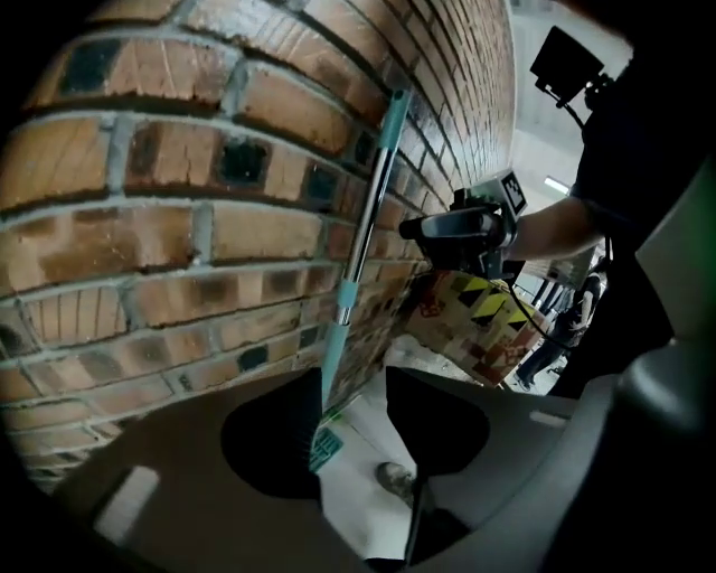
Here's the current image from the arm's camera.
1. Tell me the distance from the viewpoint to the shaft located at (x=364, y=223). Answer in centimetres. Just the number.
19
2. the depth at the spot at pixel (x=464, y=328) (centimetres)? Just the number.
49
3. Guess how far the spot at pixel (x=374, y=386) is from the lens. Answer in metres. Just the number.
0.84
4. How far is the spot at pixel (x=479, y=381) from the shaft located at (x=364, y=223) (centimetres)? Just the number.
64
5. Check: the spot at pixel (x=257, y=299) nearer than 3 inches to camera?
no
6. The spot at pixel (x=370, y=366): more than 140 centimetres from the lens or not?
no
